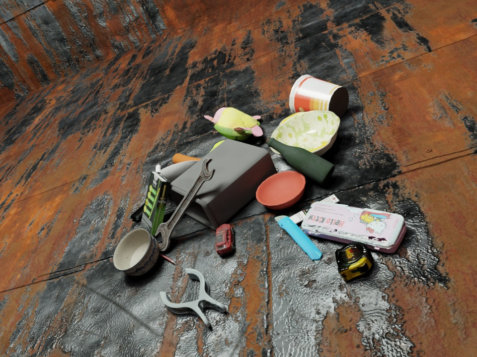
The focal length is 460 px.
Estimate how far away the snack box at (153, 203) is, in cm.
118.9
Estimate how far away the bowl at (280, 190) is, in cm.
107.6
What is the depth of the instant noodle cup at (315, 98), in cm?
127.0
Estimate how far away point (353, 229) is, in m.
0.87
